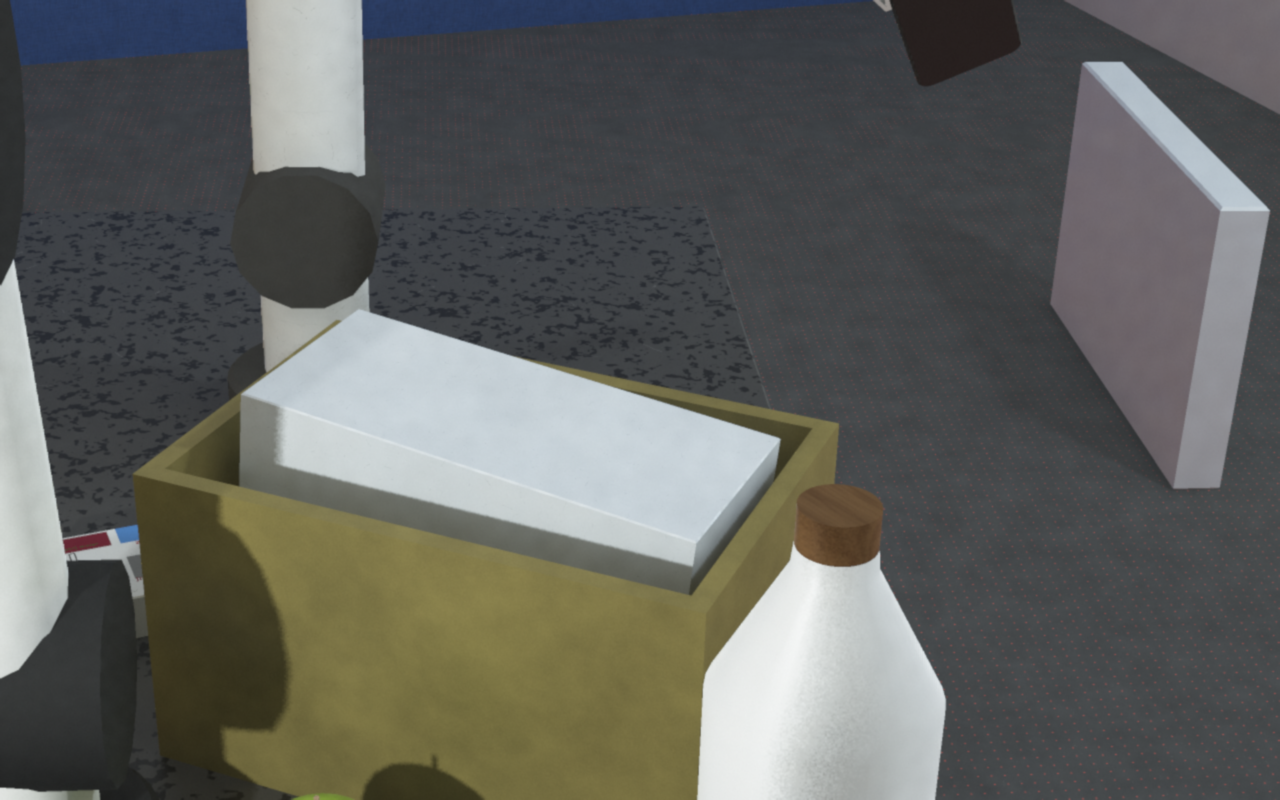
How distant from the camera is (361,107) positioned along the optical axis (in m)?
1.322

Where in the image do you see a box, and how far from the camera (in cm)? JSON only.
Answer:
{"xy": [501, 453], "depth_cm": 99.0}

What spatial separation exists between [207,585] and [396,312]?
23.38 inches

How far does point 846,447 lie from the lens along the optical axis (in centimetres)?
278.9

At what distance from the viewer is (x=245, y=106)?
3981mm

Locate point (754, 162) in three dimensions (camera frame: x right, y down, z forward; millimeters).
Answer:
(213, -442, 3782)

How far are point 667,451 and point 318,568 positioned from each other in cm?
18.0

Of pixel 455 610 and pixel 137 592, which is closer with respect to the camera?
pixel 455 610

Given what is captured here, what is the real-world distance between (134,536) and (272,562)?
26.3 cm

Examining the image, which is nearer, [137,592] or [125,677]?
[125,677]

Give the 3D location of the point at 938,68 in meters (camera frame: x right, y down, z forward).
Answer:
(0.208, -0.231, 1.415)

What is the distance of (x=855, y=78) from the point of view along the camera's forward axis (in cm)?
425.0

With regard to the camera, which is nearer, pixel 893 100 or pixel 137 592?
pixel 137 592

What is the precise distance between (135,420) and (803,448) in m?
0.569

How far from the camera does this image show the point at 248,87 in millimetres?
4085

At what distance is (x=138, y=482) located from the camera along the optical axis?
0.996m

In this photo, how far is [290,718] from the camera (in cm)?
102.4

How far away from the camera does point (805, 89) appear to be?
417.5 cm
